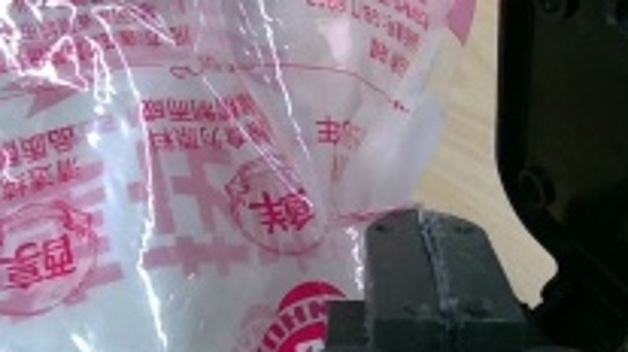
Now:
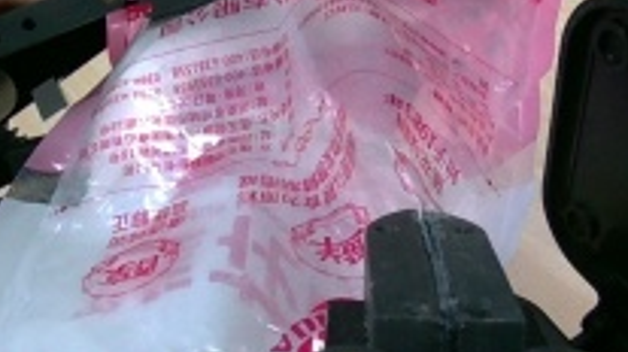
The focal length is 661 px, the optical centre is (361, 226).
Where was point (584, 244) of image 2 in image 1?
[540, 210]
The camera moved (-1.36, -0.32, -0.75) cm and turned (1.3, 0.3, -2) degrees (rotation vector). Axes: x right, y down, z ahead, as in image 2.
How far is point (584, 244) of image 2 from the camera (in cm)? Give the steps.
In image 1: (540, 210)
Lens distortion: small
With the camera's turn undone = (540, 210) rotated by (-1.3, -0.3, 2) degrees = (536, 231)
Shift in x = 536 - 584 = -48 px
Pixels from centre = 536 - 361 = 175 px
Depth = (focal length * move right - pixels from centre * move ahead) / shift = (661 * (-1.36) - 175 * (-0.75)) / (-48) = (-898.96 - (-131.25)) / (-48) = -767.71 / (-48) = 16.0 cm
